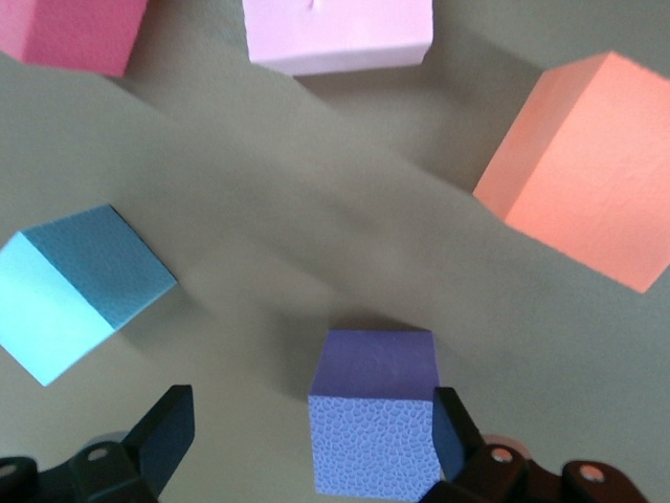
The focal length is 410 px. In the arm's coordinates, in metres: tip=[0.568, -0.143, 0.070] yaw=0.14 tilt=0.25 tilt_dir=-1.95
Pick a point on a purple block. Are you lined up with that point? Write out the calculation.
Purple block: at (374, 418)
Going straight down, the gripper lands at: (336, 323)
Error right in the image ≈ 0.024 m
Error up in the image ≈ -0.017 m
Image right, in the arm's axes = (cos(yaw), sin(yaw)) = (cos(0.14), sin(0.14)) = (0.990, 0.140)
Image up, in the arm's axes = (-sin(yaw), cos(yaw)) = (-0.140, 0.990)
Move = error right · image right + error up · image up = 0.024 · (0.990, 0.140) + (-0.017) · (-0.140, 0.990) = (0.026, -0.013) m
New position = tip + move = (0.568, -0.143) + (0.026, -0.013) = (0.594, -0.156) m
Length of the move = √(0.026² + (-0.013)²) = 0.029 m
Lined up (within 0.02 m)? 0.029 ≥ 0.02, so no
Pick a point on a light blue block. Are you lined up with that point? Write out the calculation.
Light blue block: at (79, 288)
Going straight down, the gripper lands at: (336, 323)
Error right in the image ≈ -0.111 m
Error up in the image ≈ 0.041 m
Image right, in the arm's axes = (cos(yaw), sin(yaw)) = (cos(0.14), sin(0.14)) = (0.990, 0.140)
Image up, in the arm's axes = (-sin(yaw), cos(yaw)) = (-0.140, 0.990)
Move = error right · image right + error up · image up = -0.111 · (0.990, 0.140) + 0.041 · (-0.140, 0.990) = (-0.116, 0.025) m
New position = tip + move = (0.568, -0.143) + (-0.116, 0.025) = (0.452, -0.118) m
Length of the move = √((-0.116)² + 0.025²) = 0.119 m
Lined up (within 0.02 m)? 0.119 ≥ 0.02, so no
